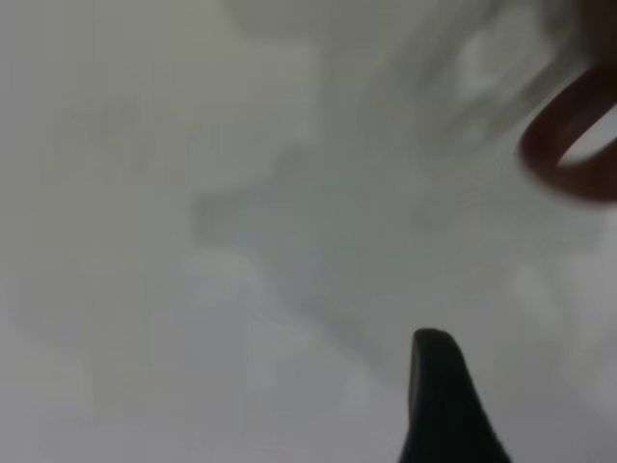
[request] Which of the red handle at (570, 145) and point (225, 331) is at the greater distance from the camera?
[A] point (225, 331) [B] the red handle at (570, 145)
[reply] A
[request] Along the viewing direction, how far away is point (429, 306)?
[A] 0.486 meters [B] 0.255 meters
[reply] B
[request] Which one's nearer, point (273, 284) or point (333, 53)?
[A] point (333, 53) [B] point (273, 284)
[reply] A
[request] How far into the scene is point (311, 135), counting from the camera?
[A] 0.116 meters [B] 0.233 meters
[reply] B
